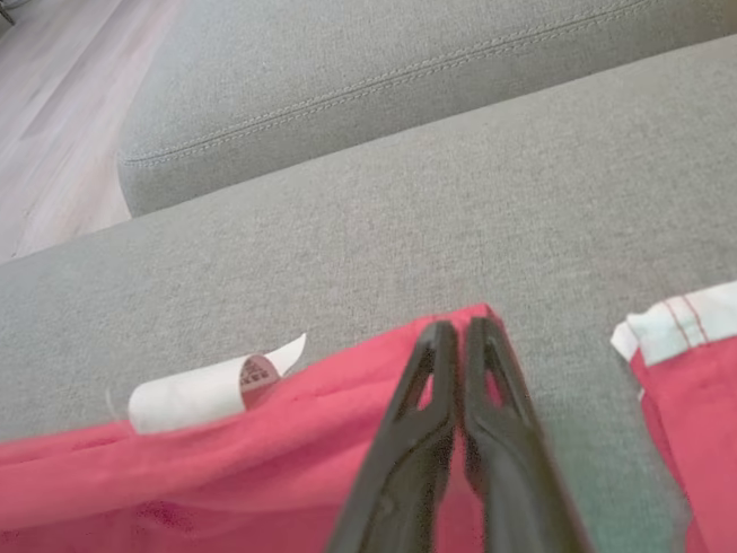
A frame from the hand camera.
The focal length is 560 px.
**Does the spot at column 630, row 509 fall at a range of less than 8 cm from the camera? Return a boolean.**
False

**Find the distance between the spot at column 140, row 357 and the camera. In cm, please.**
I'd say 25.6 cm.

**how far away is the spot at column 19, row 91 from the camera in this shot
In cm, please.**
Close to 201.7 cm.

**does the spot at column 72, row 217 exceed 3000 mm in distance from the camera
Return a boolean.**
False

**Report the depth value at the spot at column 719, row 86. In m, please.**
That's 0.235 m.

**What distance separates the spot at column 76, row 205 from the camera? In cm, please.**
About 130.8 cm.

